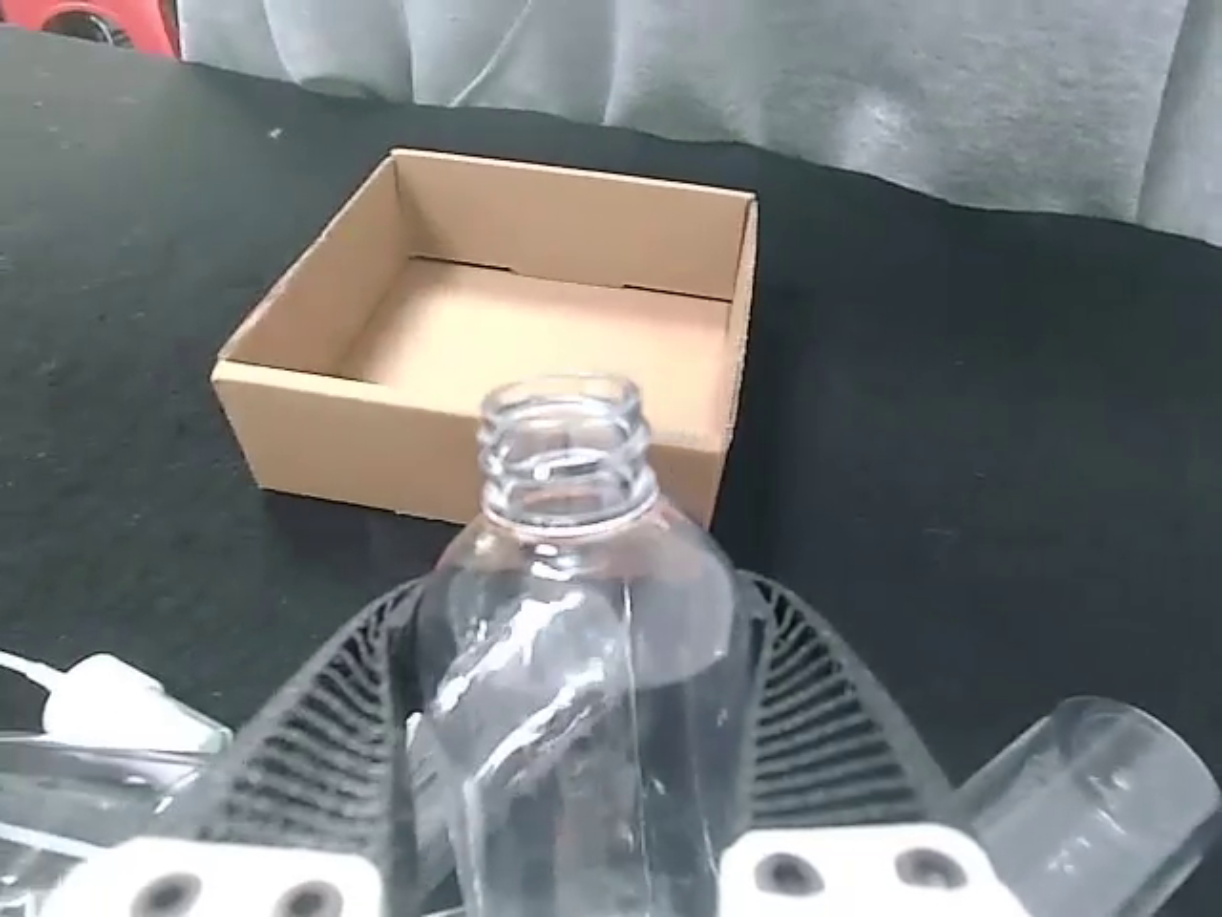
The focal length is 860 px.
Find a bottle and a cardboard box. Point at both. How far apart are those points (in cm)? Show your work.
Bottle: pixel (583, 640), depth ≈ 10.1 cm
Cardboard box: pixel (468, 276), depth ≈ 40.1 cm
Difference in the image plane ≈ 11.9 cm
Depth difference = 40.1 - 10.1 = 30.0 cm
Total distance = √(difference in the image plane² + depth difference²) = √(11.9² + 30.0²) = 32.3 cm
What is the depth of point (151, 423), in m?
0.327
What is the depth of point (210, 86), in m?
0.535
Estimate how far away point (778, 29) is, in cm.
42.6
